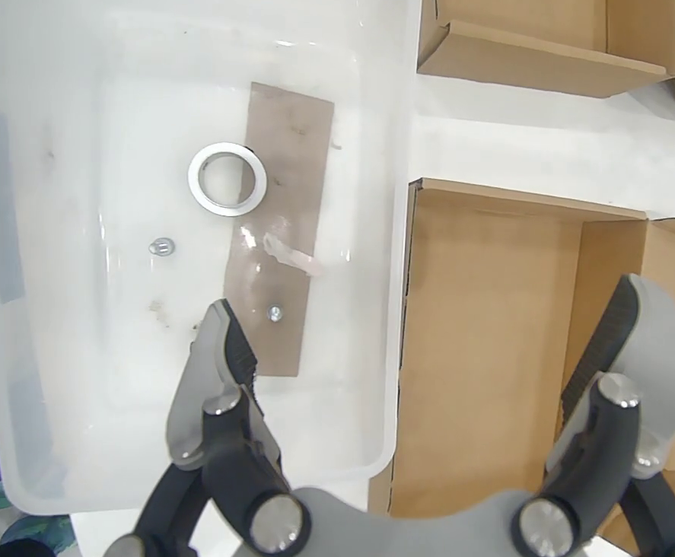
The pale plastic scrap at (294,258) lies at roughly 29cm from the camera.
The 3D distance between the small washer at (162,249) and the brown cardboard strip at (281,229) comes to 8cm.
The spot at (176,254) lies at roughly 28cm from the camera.
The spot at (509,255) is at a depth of 32cm.
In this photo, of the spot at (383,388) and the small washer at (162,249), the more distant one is the small washer at (162,249).
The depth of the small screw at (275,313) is 29cm.
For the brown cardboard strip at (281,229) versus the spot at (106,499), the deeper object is the brown cardboard strip at (281,229).
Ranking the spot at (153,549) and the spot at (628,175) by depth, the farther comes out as the spot at (628,175).
